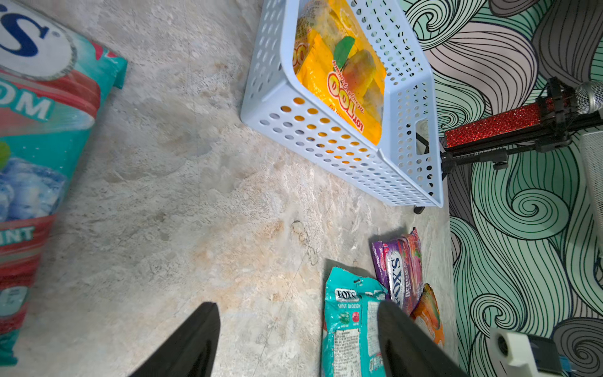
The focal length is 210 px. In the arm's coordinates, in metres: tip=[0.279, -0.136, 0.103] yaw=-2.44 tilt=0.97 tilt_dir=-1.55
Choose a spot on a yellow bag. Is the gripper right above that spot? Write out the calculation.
Yellow bag: pixel (338, 67)
Spot straight below the gripper: (213, 283)
Offset right in the picture ~ 0.095 m
Offset up in the picture ~ 0.204 m
Picture right, in the arm's axes = (cos(yaw), sin(yaw)) = (cos(-2.44), sin(-2.44)) = (-0.764, -0.645)
Picture up, in the arm's axes = (-sin(yaw), cos(yaw)) = (0.645, -0.764)
Move = offset right * picture right + offset up * picture up = 0.095 * (-0.764, -0.645) + 0.204 * (0.645, -0.764) = (0.059, -0.217) m
Goal = tip + move = (0.279, -0.136) + (0.059, -0.217) = (0.338, -0.353) m
Distance to move = sqrt(0.059**2 + (-0.217)**2) = 0.225 m
Lined up (within 0.02 m)? 0.225 >= 0.02, so no
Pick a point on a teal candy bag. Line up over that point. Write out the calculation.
Teal candy bag: pixel (355, 295)
Spot straight below the gripper: (213, 283)
Offset right in the picture ~ 0.183 m
Offset up in the picture ~ -0.033 m
Picture right, in the arm's axes = (cos(yaw), sin(yaw)) = (cos(-2.44), sin(-2.44)) = (-0.764, -0.645)
Picture up, in the arm's axes = (-sin(yaw), cos(yaw)) = (0.645, -0.764)
Move = offset right * picture right + offset up * picture up = 0.183 * (-0.764, -0.645) + (-0.033) * (0.645, -0.764) = (-0.161, -0.093) m
Goal = tip + move = (0.279, -0.136) + (-0.161, -0.093) = (0.118, -0.229) m
Distance to move = sqrt((-0.161)**2 + (-0.093)**2) = 0.186 m
Already lined up (within 0.02 m)? 0.186 >= 0.02, so no
